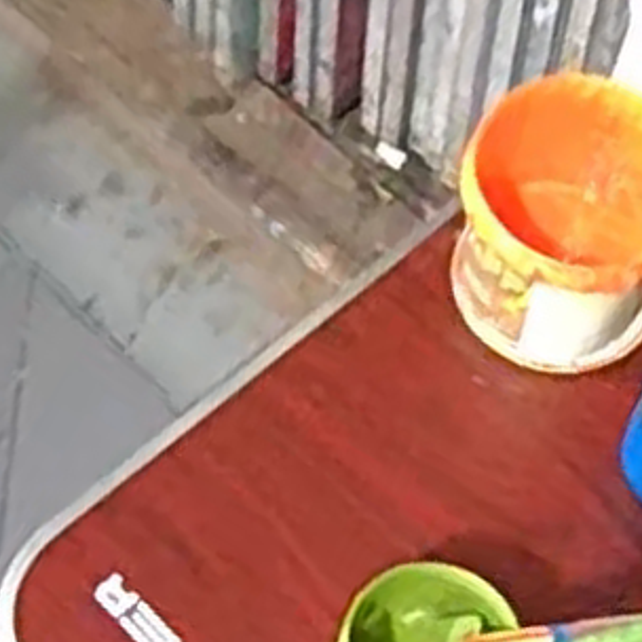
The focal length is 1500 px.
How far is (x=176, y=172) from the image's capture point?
178.5 cm

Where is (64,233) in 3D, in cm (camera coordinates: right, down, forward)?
(-29.5, -9.9, 177.2)

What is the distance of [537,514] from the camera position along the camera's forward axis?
88.4 centimetres

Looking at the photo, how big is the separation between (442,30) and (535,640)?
0.93 meters

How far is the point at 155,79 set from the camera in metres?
1.79

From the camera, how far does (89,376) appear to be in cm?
169.2

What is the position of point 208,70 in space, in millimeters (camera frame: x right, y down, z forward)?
(-127, -281, 1756)

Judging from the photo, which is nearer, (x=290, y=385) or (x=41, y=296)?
(x=290, y=385)

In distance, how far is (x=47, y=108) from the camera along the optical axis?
184.4cm

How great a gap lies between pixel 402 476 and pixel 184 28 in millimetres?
985

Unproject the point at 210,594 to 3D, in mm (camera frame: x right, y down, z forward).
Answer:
(-63, 154, 841)

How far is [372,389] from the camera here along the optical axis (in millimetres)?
911

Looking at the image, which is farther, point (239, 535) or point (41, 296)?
point (41, 296)

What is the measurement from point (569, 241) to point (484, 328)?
7.8 centimetres

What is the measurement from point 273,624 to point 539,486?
0.18 meters

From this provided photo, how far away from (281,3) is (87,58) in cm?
32.1

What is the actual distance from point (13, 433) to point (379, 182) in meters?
0.49

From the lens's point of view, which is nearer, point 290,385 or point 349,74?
point 290,385

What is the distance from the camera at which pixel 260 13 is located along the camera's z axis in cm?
166.5

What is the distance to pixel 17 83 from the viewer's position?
185.6 cm

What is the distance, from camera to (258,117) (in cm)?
174.6
